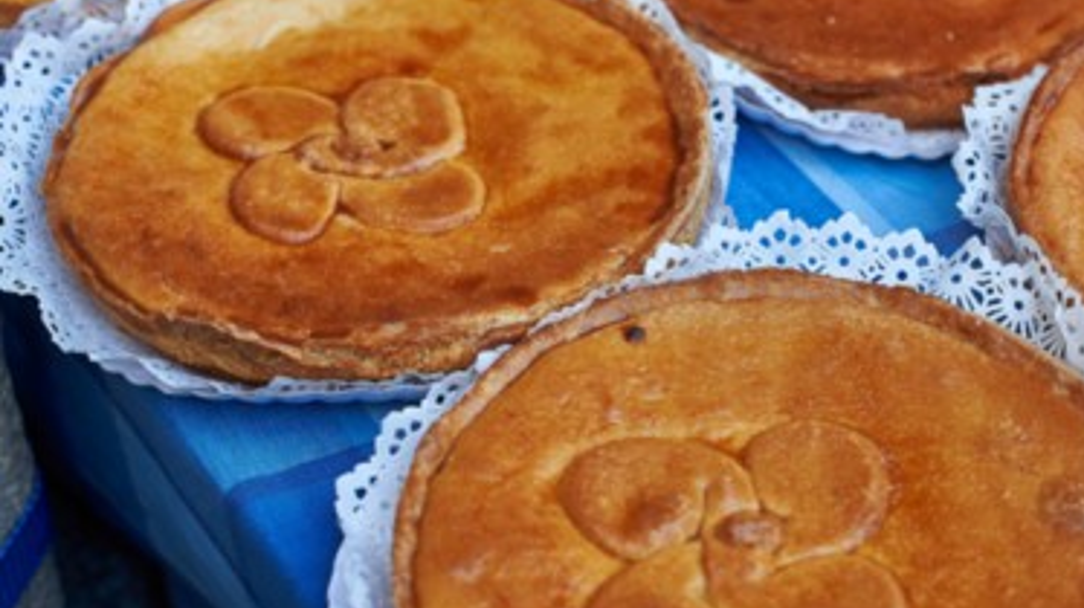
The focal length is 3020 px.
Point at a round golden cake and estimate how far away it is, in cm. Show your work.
Position in the image: (375, 166)
Edge pixels: (50, 218), (705, 108)
Apparent size = sqrt((705 - 50)**2 + (218 - 108)**2) = 664 px
Physical size ~ 24.7 cm
Distance from the camera = focal length * physical size / apparent size = 3020 * 24.7 / 664 = 112.3 cm
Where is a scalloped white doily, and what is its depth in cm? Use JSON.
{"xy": [801, 114], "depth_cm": 118.2}
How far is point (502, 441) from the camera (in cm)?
101.1
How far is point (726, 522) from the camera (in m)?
0.990
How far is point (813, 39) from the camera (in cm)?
119.9
